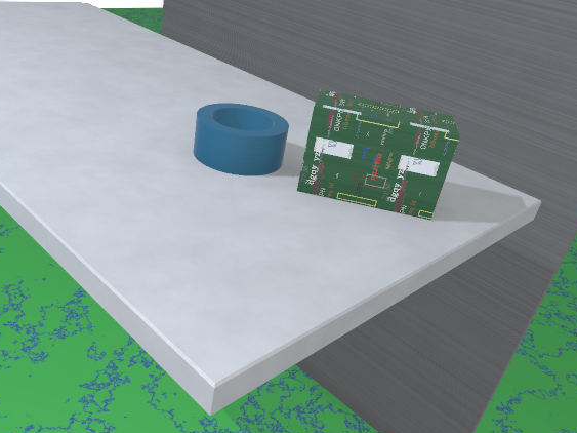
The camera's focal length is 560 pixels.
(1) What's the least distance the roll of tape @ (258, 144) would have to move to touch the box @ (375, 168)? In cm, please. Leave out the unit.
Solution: 2.7
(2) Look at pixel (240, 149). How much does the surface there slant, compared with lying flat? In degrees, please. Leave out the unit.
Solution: 90
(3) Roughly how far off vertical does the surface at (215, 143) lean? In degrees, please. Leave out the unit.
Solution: 0
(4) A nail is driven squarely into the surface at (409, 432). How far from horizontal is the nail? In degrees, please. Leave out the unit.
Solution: 0
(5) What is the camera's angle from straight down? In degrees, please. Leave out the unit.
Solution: 62
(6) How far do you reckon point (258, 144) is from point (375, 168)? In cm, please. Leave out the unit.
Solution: 13.2
